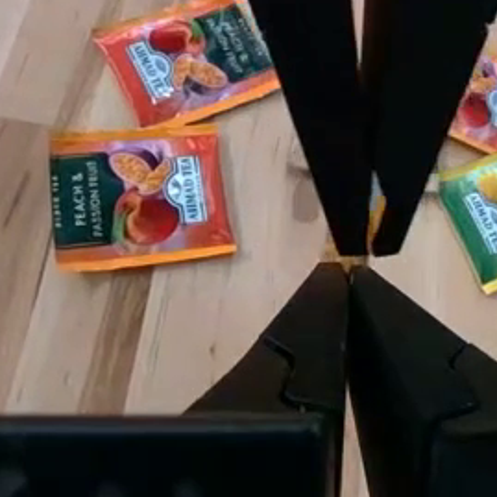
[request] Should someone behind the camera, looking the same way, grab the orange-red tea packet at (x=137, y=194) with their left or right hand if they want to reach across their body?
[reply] Right
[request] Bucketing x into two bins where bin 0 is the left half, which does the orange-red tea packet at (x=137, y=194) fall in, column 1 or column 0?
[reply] Column 0
